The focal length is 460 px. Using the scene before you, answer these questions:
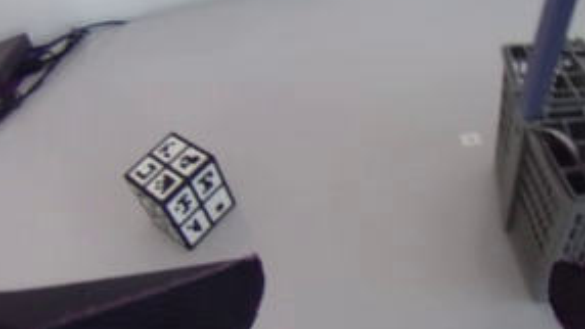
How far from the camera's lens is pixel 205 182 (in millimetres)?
373

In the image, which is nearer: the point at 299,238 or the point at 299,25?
the point at 299,238

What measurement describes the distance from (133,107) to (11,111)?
272 millimetres

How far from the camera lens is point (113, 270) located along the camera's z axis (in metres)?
0.388

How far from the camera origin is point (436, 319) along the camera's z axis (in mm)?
295

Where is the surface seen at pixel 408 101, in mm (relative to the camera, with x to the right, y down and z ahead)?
(116, -65, 457)

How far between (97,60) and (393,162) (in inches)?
20.20

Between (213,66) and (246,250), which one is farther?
(213,66)

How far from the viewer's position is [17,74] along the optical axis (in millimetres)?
691

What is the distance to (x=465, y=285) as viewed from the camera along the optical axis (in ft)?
1.011

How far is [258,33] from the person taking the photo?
2.017 feet

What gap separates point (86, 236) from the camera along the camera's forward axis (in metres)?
0.424

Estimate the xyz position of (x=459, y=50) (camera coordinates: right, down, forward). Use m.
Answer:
(0.190, -0.135, 0.502)

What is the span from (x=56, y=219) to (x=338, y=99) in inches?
13.03

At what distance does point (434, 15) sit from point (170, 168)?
15.69 inches

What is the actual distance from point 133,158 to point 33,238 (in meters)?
0.144

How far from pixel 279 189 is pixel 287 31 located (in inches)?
10.77

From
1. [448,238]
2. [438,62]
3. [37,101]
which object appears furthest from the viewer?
[37,101]

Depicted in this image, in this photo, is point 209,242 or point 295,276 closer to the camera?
point 295,276

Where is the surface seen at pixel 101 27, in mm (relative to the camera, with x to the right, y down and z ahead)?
(-355, -236, 762)

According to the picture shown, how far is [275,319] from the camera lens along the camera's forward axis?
1.069 feet

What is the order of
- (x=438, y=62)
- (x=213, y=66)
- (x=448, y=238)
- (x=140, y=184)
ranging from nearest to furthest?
1. (x=448, y=238)
2. (x=140, y=184)
3. (x=438, y=62)
4. (x=213, y=66)

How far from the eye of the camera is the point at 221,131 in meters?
0.484
